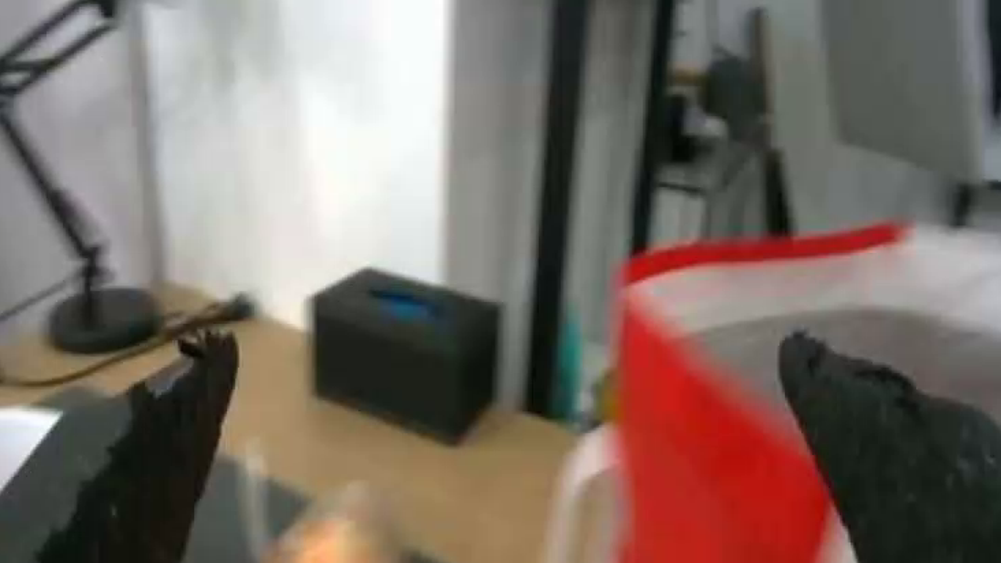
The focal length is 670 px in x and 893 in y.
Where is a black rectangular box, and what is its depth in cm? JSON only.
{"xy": [404, 347], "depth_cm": 73.5}
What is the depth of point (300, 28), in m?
0.861
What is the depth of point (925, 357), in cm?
29.9
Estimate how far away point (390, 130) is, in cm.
82.7
